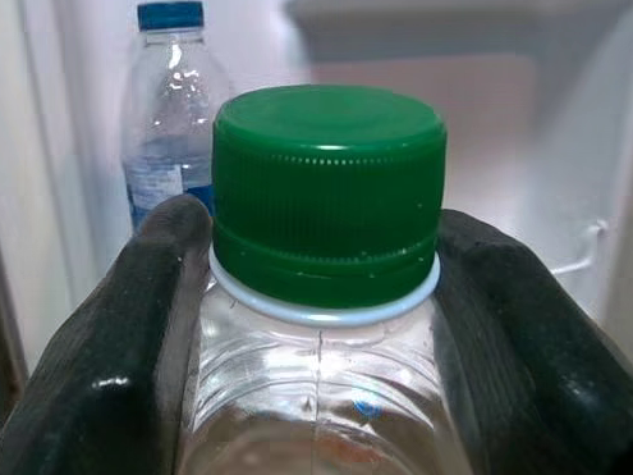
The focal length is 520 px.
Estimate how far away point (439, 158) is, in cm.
6.9
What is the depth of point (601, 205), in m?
0.318
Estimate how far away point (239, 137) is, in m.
0.065
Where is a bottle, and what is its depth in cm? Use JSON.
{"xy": [348, 238], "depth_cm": 6.2}
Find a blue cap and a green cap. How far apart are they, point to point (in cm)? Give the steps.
Blue cap: pixel (180, 14), depth ≈ 25.4 cm
Green cap: pixel (328, 172), depth ≈ 5.9 cm
Gap across the image ≈ 9.4 cm
Depth gap = 25.4 - 5.9 = 19.5 cm
Total distance = √(gap across the image² + depth gap²) = √(9.4² + 19.5²) = 21.6 cm
